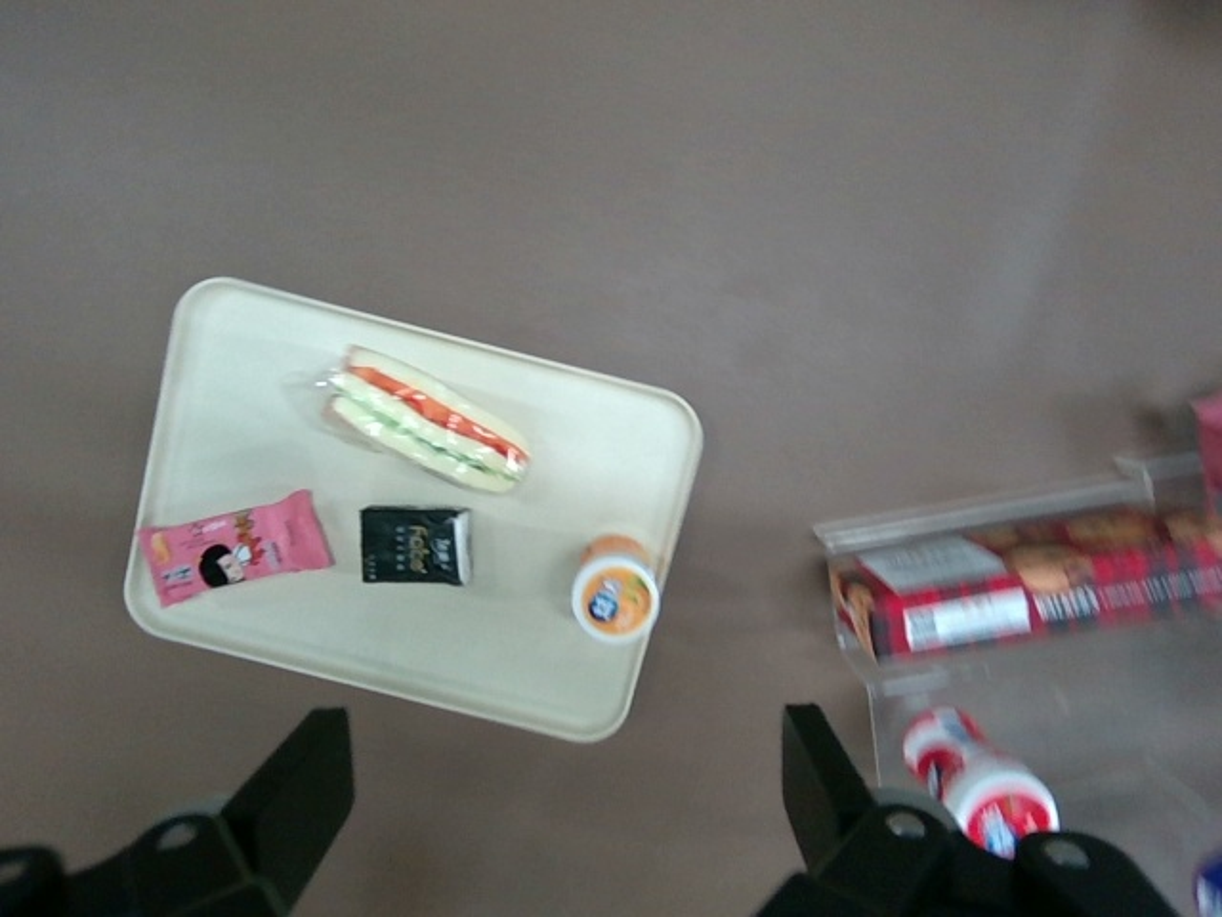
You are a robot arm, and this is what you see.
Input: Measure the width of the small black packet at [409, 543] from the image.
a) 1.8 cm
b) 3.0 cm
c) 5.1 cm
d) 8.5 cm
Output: c
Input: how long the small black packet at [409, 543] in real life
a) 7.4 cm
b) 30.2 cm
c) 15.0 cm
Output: a
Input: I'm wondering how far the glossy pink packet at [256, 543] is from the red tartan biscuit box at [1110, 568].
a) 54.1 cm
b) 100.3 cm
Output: a
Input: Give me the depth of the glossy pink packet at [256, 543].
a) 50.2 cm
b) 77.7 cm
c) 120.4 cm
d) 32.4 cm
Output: a
